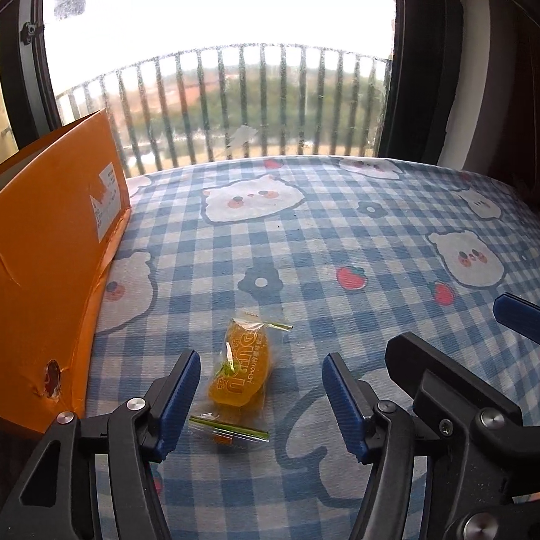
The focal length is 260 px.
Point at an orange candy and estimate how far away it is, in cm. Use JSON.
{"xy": [242, 376], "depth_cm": 11.5}
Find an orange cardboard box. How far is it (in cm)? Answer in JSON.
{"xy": [78, 212], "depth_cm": 12.9}
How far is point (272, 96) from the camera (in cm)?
142.9
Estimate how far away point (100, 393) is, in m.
0.122
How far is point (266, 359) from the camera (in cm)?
12.4
